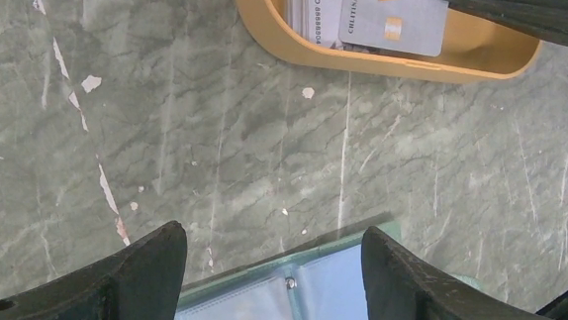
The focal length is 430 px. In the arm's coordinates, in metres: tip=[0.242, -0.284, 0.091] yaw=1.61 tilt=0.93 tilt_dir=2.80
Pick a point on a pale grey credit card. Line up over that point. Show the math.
Pale grey credit card: at (394, 11)
Going straight down, the gripper lands at: (207, 207)
Error right in the image ~ 0.085 m
Error up in the image ~ 0.102 m
Image right, in the arm's axes = (cos(yaw), sin(yaw)) = (cos(1.61), sin(1.61)) = (-0.039, 0.999)
Image up, in the arm's axes = (-sin(yaw), cos(yaw)) = (-0.999, -0.039)
Move = error right * image right + error up * image up = 0.085 * (-0.039, 0.999) + 0.102 * (-0.999, -0.039) = (-0.105, 0.081) m
Target = tip + move = (0.242, -0.284) + (-0.105, 0.081) = (0.137, -0.203) m
Length of the move = sqrt((-0.105)**2 + 0.081**2) = 0.133 m
Lined up to begin with (within 0.02 m)? 0.133 >= 0.02, so no
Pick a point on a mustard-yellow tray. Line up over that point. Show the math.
Mustard-yellow tray: at (490, 53)
Going straight down, the gripper lands at: (207, 207)
Error right in the image ~ 0.187 m
Error up in the image ~ 0.099 m
Image right, in the arm's axes = (cos(yaw), sin(yaw)) = (cos(1.61), sin(1.61)) = (-0.039, 0.999)
Image up, in the arm's axes = (-sin(yaw), cos(yaw)) = (-0.999, -0.039)
Move = error right * image right + error up * image up = 0.187 * (-0.039, 0.999) + 0.099 * (-0.999, -0.039) = (-0.106, 0.183) m
Target = tip + move = (0.242, -0.284) + (-0.106, 0.183) = (0.136, -0.101) m
Length of the move = sqrt((-0.106)**2 + 0.183**2) = 0.211 m
Lined up to begin with (within 0.02 m)? 0.211 >= 0.02, so no
